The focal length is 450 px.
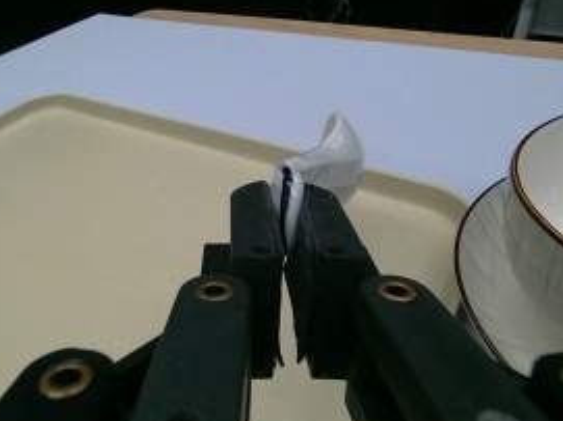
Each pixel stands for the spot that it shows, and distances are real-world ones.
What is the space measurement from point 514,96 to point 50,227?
13.17 inches

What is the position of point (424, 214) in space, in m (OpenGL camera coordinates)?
(0.076, -0.002, -0.248)

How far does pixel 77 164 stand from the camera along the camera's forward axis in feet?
1.02

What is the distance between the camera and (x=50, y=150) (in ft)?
1.08

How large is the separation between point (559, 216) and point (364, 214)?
9.4cm

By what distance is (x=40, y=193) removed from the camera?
11.33 inches

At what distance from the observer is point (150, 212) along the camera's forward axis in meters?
0.27

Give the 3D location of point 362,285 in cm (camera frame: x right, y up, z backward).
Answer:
(1.3, -1.2, -7.6)

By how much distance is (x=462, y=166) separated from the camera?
283mm

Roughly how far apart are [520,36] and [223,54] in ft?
4.38

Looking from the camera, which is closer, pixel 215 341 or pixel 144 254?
pixel 215 341

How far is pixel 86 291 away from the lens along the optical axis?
8.72 inches

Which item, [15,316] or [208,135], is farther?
[208,135]

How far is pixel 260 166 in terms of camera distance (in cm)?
29.4

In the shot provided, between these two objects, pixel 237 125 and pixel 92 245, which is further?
pixel 237 125

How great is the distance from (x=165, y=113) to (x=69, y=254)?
0.16m

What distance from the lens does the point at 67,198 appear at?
0.28 meters
